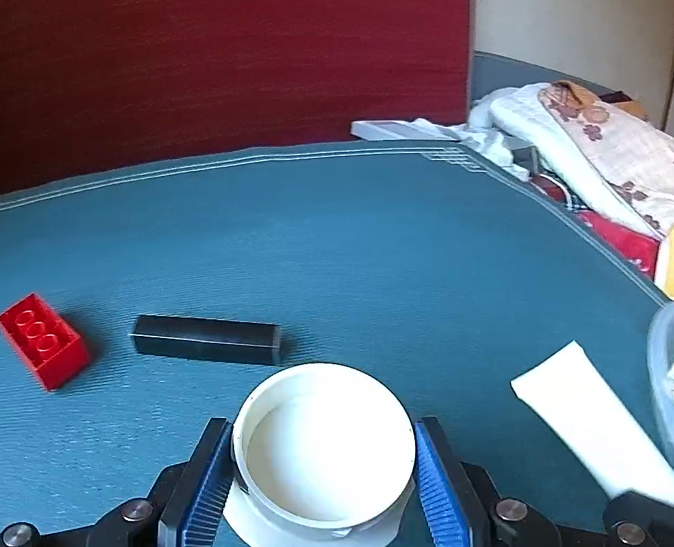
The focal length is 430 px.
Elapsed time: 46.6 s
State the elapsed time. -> 46.6 s
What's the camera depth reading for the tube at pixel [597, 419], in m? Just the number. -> 0.136
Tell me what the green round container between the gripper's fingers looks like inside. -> It's white, not green, and looks empty.
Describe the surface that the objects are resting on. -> They are on a teal-blue, textured surface with pale stitched lines along its edge.
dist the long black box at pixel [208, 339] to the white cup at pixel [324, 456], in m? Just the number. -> 0.118
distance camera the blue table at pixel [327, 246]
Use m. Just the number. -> 0.324
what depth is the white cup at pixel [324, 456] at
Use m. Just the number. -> 0.111
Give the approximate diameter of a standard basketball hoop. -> A standard basketball hoop is about 46 cm (18 inches) in diameter.
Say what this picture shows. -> A gripper with blue pads is around a round white container on a blue surface, with a red toy brick, a black bar-shaped object and a flat white item nearby, and a pile of fabrics in the background.
